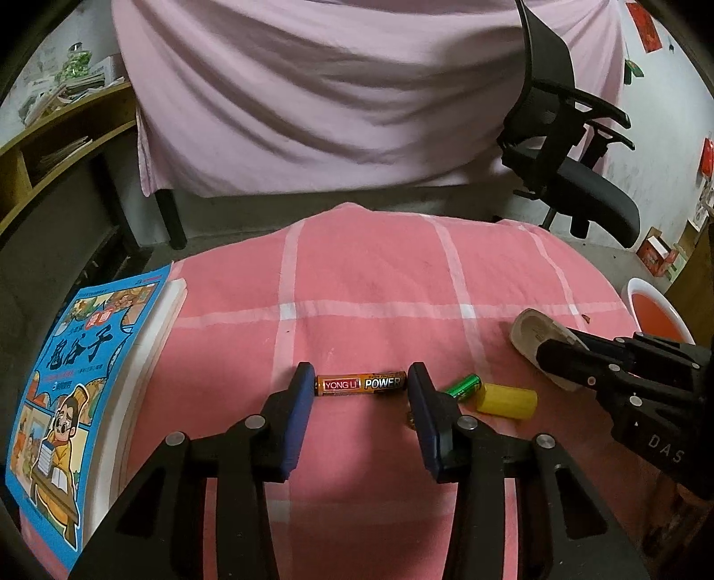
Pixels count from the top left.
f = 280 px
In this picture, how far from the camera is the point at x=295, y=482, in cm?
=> approximately 8.6 centimeters
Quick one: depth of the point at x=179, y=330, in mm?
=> approximately 137 millimeters
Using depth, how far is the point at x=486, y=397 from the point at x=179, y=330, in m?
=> approximately 0.169 meters
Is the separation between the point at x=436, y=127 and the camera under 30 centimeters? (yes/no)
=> no
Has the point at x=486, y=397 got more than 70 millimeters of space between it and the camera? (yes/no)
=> yes
